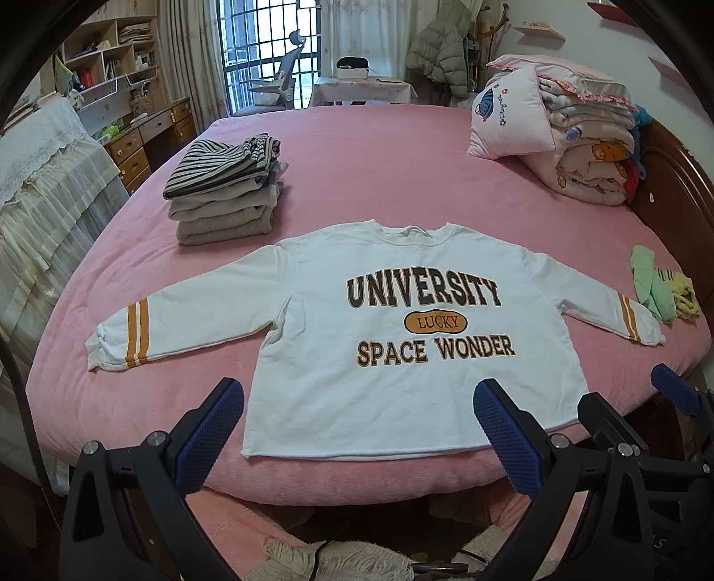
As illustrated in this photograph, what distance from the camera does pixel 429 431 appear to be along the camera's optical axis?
0.29 m

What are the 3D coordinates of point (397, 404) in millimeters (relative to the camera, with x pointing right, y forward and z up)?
(51, 317, -123)

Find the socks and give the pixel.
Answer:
(661,291)

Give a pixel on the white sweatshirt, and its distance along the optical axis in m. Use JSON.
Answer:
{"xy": [402, 358], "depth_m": 0.362}

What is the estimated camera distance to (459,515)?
471 millimetres

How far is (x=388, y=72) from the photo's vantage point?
1735mm

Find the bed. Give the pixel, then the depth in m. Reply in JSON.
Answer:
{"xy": [339, 148], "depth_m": 0.834}

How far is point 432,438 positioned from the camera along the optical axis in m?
0.28

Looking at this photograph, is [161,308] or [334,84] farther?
[334,84]

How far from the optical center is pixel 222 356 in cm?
35.7

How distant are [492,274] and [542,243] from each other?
0.24m

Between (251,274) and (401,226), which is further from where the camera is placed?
(401,226)

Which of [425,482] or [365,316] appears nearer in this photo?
[425,482]

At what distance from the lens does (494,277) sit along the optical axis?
466 millimetres

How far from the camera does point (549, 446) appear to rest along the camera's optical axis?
0.06 meters

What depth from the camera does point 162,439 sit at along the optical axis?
0.07 meters

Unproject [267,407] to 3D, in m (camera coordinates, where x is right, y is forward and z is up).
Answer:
(-0.109, 0.308, -0.127)

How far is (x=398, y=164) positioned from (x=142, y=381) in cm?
83.7

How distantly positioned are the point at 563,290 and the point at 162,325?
0.75 metres

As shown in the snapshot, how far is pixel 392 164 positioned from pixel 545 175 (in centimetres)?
57.6
